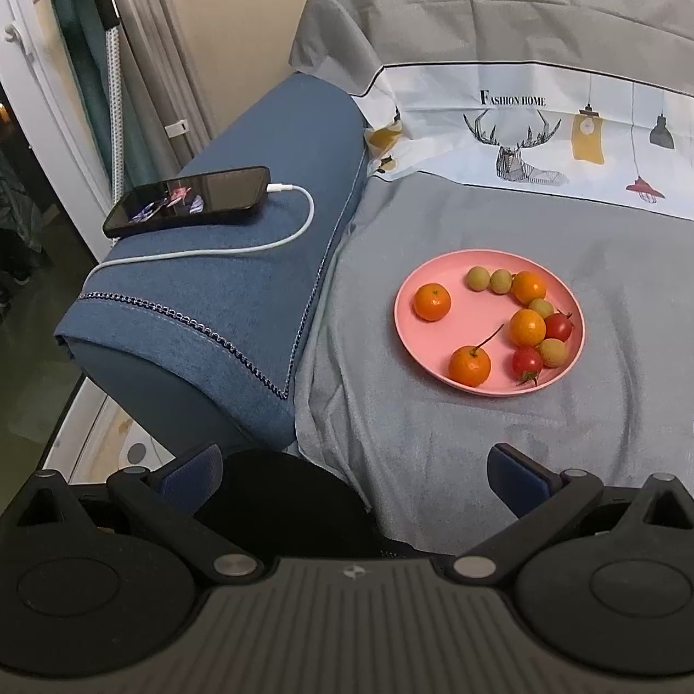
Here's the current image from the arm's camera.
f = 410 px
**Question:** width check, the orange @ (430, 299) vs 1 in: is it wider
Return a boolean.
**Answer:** true

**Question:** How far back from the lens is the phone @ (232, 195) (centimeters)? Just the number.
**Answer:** 33.5

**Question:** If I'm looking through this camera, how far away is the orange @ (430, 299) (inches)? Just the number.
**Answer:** 16.2

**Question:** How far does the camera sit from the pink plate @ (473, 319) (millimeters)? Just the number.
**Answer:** 424

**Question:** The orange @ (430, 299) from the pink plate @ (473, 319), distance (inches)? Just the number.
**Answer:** 2.1

